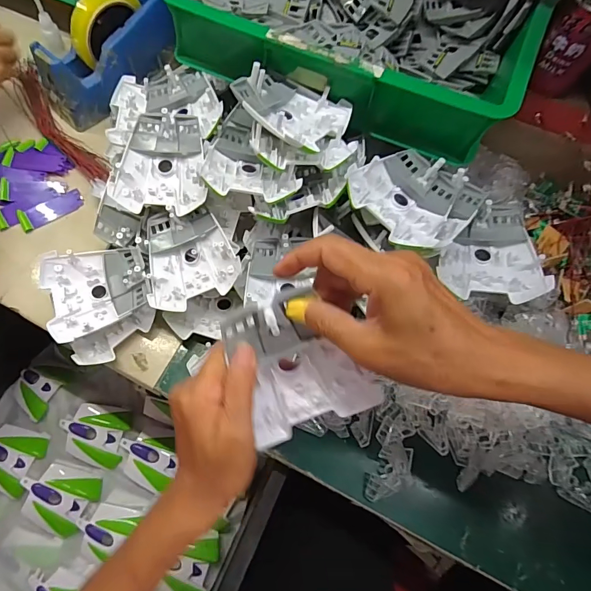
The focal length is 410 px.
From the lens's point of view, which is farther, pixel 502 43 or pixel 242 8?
pixel 502 43

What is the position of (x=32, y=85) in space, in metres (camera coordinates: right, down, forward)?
(-0.382, -0.303, 0.533)

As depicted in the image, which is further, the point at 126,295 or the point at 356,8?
the point at 356,8

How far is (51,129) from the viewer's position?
0.503 meters

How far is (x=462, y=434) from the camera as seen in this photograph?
41.2 centimetres

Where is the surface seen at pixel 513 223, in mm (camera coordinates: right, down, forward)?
(223, -76, 470)

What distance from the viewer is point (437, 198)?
434 mm

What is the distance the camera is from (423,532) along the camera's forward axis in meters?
0.412

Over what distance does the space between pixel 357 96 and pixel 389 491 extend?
0.404 meters

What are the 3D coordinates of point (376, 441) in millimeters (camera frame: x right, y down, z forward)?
(75, 146, 420)

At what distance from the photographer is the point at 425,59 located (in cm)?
47.8

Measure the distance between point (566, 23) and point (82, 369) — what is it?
0.793 metres

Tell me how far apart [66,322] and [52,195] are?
7.38 inches

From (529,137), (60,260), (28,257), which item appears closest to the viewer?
(60,260)

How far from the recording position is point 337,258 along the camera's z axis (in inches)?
9.45

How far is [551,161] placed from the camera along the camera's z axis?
0.531 metres

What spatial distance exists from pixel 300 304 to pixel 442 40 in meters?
0.398

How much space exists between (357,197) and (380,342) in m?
0.202

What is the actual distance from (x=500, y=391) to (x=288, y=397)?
13.5cm

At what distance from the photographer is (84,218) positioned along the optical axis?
47.8 centimetres

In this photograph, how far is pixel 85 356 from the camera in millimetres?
394

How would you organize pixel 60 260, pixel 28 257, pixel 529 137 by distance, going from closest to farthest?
pixel 60 260 → pixel 28 257 → pixel 529 137

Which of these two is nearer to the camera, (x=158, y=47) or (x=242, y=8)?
(x=242, y=8)
